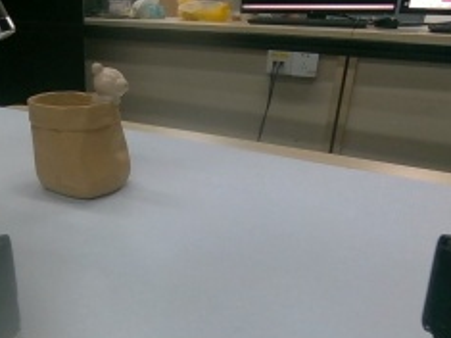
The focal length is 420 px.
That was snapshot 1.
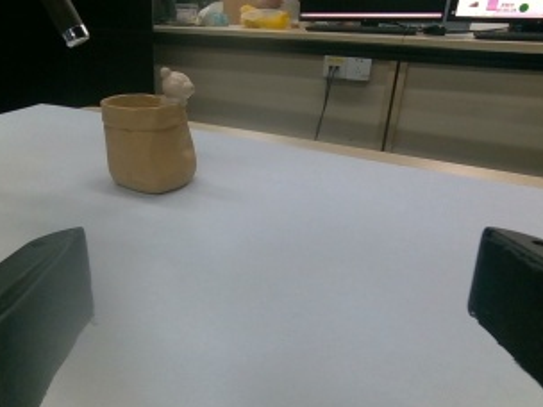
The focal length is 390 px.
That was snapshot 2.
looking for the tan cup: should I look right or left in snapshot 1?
Left
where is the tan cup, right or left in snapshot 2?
Left
